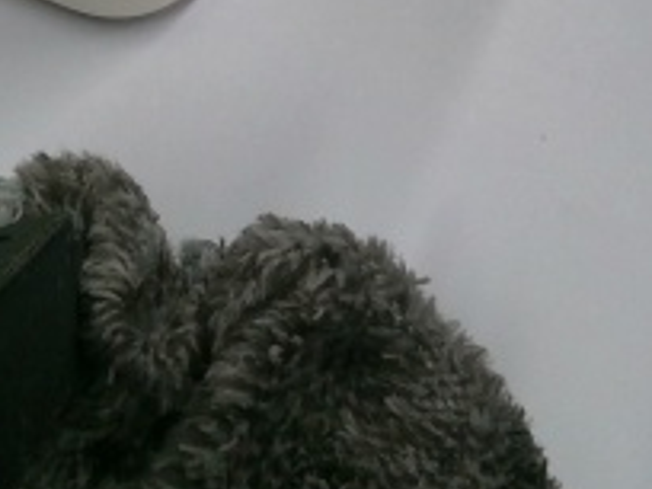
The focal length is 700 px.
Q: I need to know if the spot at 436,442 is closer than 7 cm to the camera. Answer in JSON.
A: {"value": false}
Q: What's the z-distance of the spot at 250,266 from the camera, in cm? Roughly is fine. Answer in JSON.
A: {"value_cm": 11}
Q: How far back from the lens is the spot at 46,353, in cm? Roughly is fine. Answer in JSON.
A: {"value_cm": 8}
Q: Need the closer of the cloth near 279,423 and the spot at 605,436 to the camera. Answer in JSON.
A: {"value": "cloth near 279,423"}
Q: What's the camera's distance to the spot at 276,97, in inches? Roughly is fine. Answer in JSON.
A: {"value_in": 9}
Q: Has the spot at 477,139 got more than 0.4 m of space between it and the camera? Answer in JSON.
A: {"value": false}
